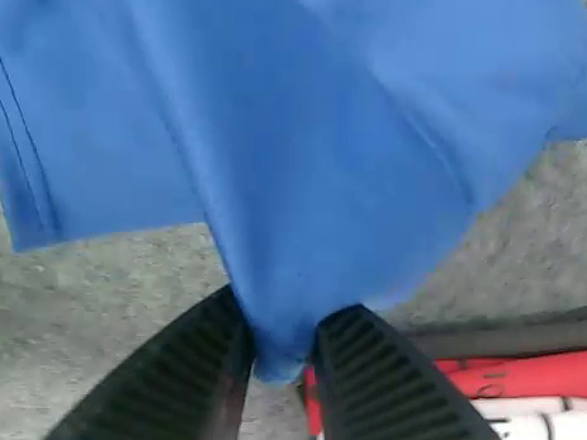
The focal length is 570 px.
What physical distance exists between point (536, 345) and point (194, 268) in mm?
161

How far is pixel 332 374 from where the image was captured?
0.103m

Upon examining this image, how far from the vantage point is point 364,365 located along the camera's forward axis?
10.3 centimetres

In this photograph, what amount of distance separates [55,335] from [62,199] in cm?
6.7

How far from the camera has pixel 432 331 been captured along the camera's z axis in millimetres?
275

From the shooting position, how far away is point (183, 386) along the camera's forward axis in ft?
0.318

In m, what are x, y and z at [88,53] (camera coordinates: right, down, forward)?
(-0.074, -0.060, 0.209)

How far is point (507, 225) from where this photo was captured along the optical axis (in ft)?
0.833

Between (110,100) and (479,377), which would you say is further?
(479,377)

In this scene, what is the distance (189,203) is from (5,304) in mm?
92

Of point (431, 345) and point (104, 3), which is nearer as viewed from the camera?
point (104, 3)

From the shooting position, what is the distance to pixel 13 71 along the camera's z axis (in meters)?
0.210

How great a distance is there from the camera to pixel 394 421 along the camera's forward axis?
0.088 metres

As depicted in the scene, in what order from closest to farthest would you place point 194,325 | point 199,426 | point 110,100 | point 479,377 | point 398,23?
1. point 199,426
2. point 194,325
3. point 398,23
4. point 110,100
5. point 479,377

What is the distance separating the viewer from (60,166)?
225 millimetres

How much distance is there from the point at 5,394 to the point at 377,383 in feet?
0.757

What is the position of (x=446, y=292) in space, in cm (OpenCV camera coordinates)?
(7.2, 3.4, 26.6)

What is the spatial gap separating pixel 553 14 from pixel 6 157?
0.675ft

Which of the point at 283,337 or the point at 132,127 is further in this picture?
the point at 132,127

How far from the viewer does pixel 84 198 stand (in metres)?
0.232

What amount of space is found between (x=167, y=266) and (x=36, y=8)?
0.367 ft

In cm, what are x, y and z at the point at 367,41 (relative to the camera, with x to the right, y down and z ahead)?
(2.4, -5.8, 18.3)

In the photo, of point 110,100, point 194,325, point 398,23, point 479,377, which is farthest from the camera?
point 479,377
